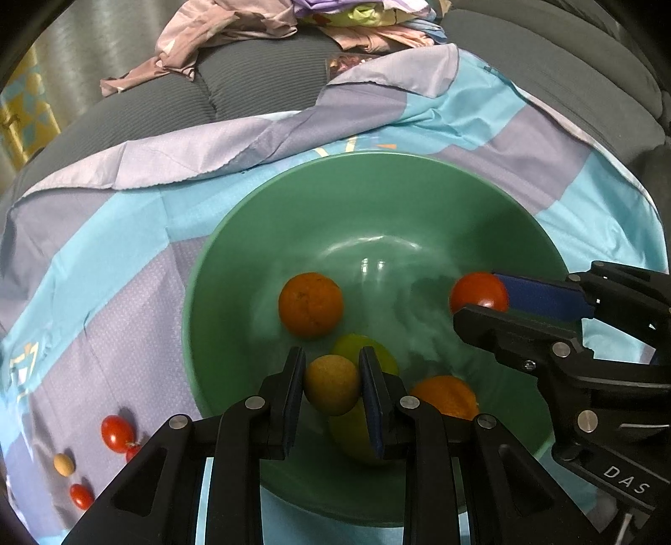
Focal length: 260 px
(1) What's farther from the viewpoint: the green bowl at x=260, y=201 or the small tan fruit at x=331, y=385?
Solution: The green bowl
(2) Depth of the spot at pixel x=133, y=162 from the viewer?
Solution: 0.253 m
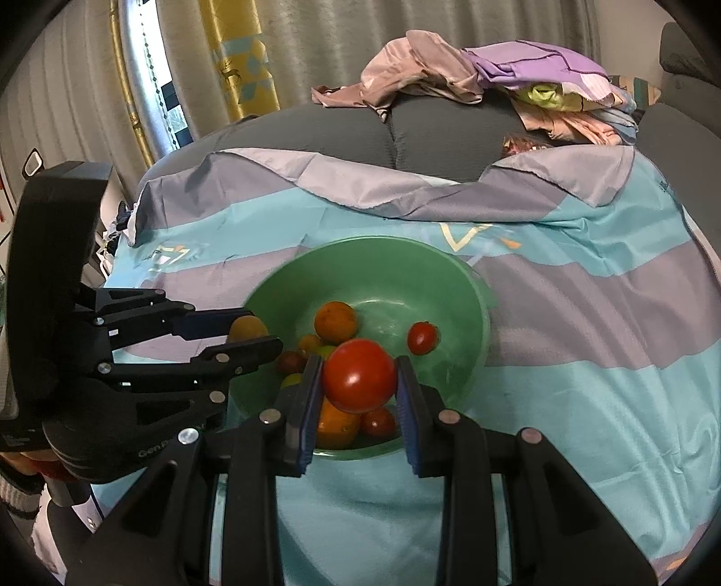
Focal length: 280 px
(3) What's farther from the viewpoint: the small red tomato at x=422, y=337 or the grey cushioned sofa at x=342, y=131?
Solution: The grey cushioned sofa
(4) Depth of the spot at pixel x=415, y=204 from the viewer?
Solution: 0.392 m
